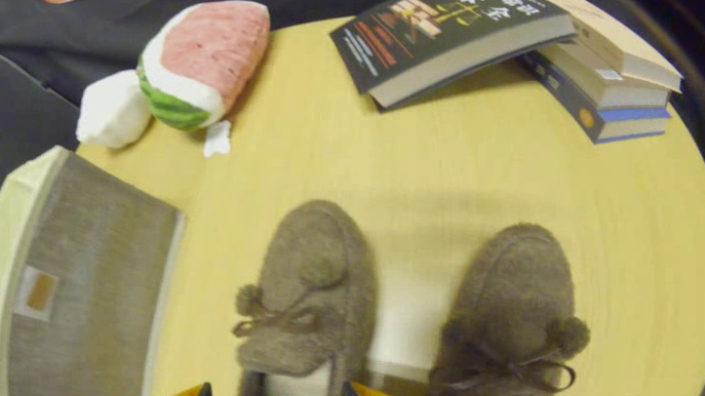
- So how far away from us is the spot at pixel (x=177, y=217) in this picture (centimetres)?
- around 29.9 centimetres
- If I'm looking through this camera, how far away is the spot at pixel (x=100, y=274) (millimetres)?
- around 189 millimetres
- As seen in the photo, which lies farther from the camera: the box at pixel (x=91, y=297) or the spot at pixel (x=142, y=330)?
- the spot at pixel (x=142, y=330)
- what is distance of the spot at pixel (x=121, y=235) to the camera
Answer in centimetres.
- around 21.8 centimetres
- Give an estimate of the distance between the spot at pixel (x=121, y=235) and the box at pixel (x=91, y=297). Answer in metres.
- around 0.070 metres
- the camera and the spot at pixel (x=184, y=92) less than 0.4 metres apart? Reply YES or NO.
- YES
